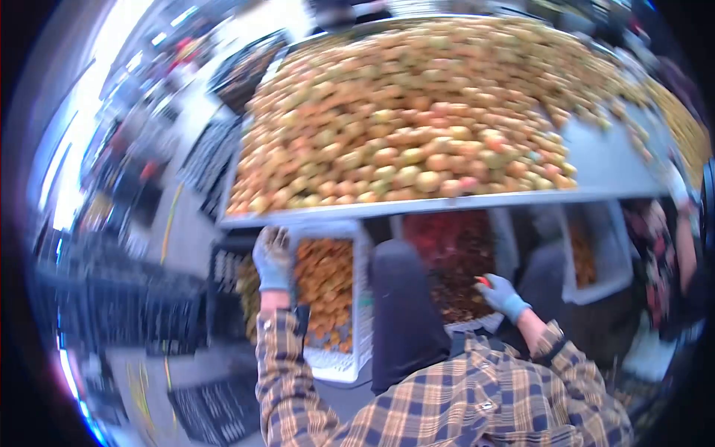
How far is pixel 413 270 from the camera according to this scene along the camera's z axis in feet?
1.507

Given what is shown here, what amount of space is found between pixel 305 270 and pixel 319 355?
35.7 centimetres

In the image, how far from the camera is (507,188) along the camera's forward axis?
475mm

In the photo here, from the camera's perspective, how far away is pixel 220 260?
33.12 inches

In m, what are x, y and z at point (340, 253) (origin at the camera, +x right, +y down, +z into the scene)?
(-0.118, 0.145, 0.891)

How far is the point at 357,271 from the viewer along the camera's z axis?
66.6 cm

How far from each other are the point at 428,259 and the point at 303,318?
0.504m

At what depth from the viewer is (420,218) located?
30.52 inches

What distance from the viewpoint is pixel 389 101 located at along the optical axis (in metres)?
0.576

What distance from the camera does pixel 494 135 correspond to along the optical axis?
1.559 feet

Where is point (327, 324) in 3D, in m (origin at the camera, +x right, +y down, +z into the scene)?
(-0.176, 0.445, 0.853)

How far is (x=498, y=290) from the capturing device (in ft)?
1.397

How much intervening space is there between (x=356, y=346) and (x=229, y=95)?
1.264 meters

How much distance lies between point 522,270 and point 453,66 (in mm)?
597

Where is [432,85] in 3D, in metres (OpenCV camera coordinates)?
(0.170, -0.362, 0.546)

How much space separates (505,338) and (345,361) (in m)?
0.562

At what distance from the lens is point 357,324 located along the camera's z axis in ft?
2.038

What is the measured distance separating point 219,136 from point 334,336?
0.946 meters
